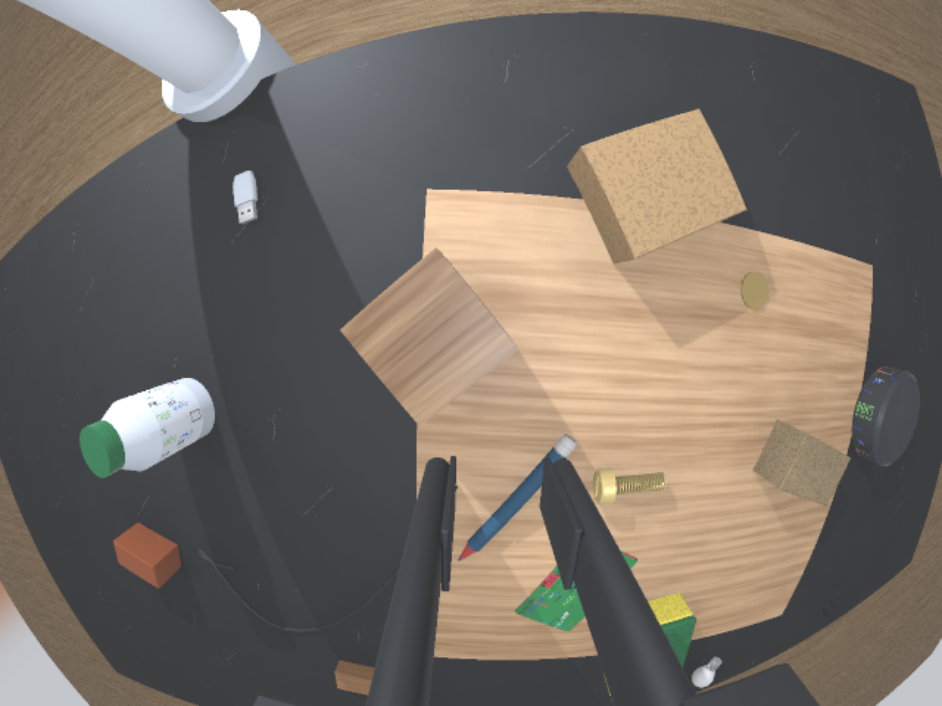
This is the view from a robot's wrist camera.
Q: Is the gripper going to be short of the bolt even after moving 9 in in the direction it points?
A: nope
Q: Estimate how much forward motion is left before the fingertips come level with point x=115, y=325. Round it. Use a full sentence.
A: Along the gripper's pointing direction, point x=115, y=325 lies ahead of the fingertips by 5 in.
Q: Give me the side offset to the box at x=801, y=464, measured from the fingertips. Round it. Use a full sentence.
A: The left/right displacement of the box at x=801, y=464 relative to the tool tip is 8 in right.
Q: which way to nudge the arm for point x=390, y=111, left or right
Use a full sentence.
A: To grasp point x=390, y=111, the jaws have to slide left.
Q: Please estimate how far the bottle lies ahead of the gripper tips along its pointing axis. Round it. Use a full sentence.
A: Along where the gripper points, the separation between its tips and the bottle is 2 in.
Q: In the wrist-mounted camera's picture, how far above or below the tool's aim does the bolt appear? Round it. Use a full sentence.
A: Looking through the wrist camera, the vertical separation between the gripper's forward line and the bolt is 2 in down.
